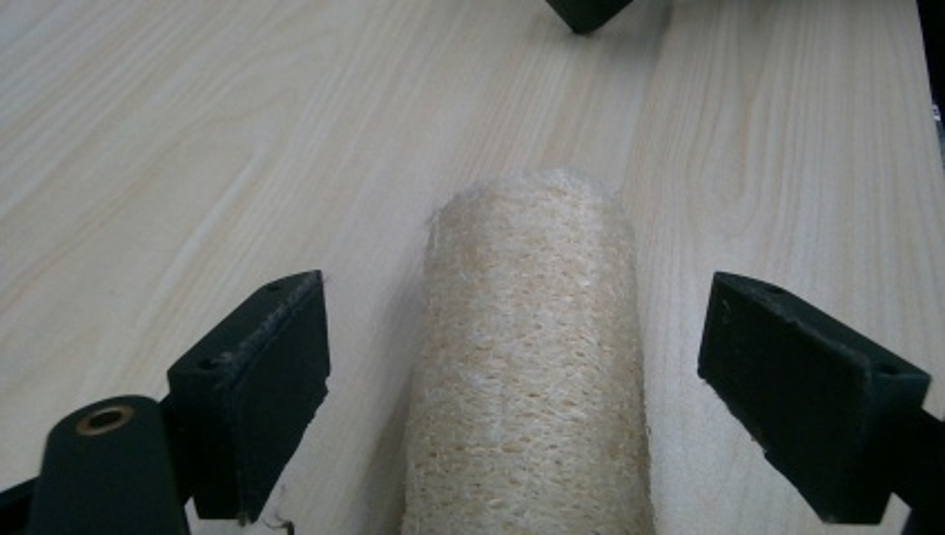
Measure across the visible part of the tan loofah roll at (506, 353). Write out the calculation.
Physical span ≈ 4.3 cm
Opposite edges: (424, 353), (640, 353)
Apparent span = 640 - 424 = 216 px
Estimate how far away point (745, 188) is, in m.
0.165
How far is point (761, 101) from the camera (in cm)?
18.5
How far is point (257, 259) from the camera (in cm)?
14.8
